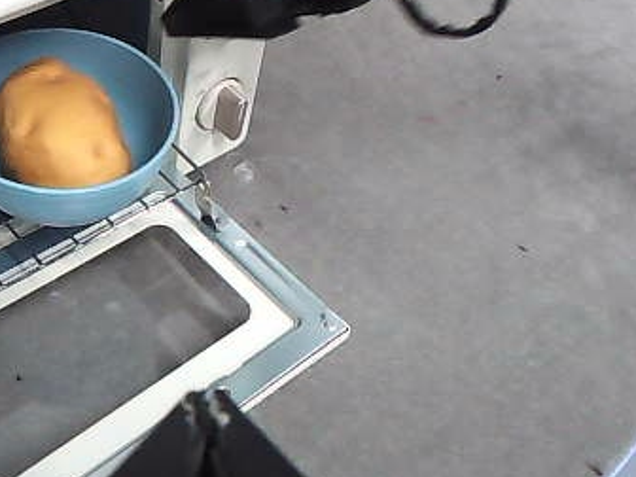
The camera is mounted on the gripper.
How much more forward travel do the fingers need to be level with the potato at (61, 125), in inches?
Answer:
13
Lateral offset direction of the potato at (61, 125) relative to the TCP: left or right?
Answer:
left
